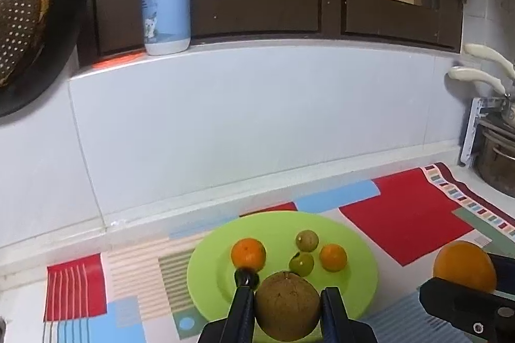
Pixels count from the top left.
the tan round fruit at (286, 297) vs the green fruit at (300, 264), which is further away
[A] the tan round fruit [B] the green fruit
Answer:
B
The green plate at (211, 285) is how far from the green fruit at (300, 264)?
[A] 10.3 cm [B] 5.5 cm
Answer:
A
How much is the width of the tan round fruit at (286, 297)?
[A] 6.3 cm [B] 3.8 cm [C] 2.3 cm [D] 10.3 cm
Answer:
C
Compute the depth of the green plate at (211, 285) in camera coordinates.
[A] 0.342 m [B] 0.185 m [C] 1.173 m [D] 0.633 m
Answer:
A
